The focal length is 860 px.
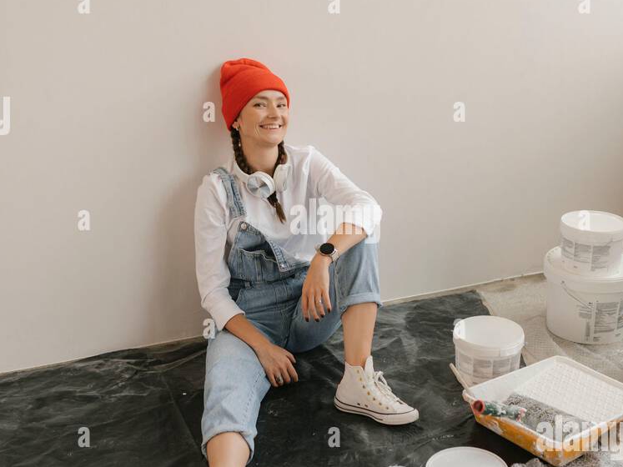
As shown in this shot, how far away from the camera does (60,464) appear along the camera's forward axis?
1877 millimetres

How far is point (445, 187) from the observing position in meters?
2.51

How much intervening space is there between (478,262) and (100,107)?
121 cm

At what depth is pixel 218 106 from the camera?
2.23 metres

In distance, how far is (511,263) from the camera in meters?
2.66

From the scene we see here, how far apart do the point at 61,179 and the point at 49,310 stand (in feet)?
1.16

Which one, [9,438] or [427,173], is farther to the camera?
[427,173]

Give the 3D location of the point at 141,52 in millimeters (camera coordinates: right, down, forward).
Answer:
(-417, -444, 2131)

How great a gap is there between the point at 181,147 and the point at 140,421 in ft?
2.31

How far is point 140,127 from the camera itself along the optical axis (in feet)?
7.19

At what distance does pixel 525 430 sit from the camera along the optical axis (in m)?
1.78

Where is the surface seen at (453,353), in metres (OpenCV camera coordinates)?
(0.38, 0.32, 2.25)

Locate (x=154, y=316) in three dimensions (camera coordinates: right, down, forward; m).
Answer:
(-0.43, 0.23, 2.36)

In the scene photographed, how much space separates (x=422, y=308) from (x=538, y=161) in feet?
1.89

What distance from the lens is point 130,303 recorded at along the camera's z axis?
2.33 m

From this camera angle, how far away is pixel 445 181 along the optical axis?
2.51 metres

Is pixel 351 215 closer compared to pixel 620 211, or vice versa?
pixel 351 215

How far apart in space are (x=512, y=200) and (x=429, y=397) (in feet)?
2.65

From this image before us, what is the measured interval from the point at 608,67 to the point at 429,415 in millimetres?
1253

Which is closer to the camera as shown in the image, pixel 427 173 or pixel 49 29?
pixel 49 29

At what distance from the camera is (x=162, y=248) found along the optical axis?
2.31 metres
